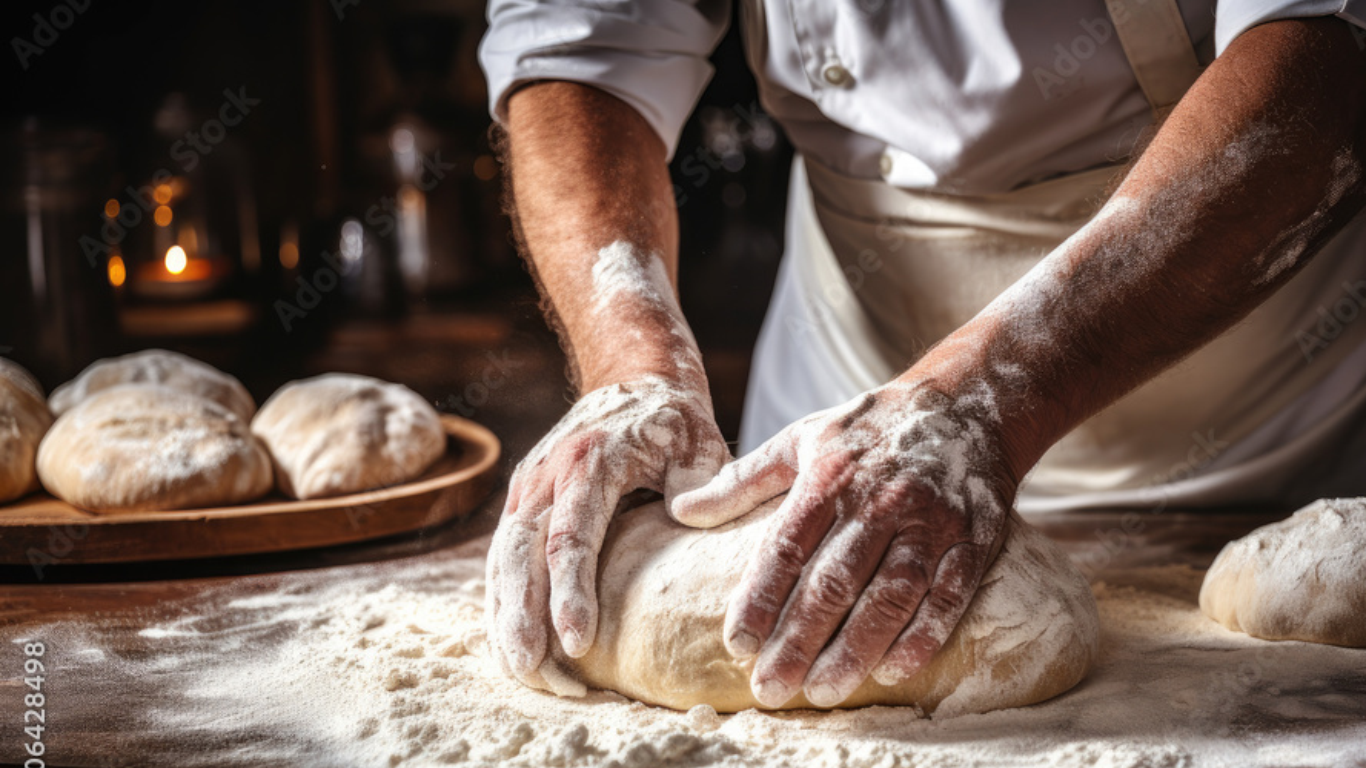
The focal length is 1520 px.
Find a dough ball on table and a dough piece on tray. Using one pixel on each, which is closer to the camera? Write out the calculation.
Dough ball on table: pixel (709, 566), depth ≈ 66.1 cm
Dough piece on tray: pixel (151, 452), depth ≈ 89.9 cm
Comparison: 66.1 < 89.9
Answer: dough ball on table
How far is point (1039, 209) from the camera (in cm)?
88.1
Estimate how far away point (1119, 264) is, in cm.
67.3
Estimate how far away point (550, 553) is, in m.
0.672
